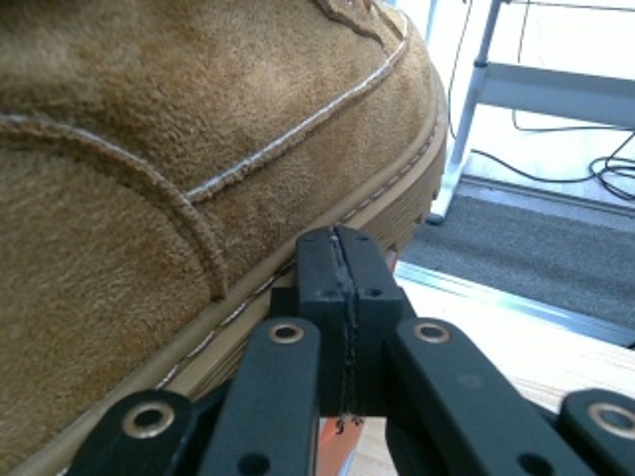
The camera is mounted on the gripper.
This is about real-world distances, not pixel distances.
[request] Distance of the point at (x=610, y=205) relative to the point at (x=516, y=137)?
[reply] 0.47m
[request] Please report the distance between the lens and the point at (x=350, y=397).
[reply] 0.08m
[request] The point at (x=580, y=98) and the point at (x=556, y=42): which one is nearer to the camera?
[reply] the point at (x=580, y=98)
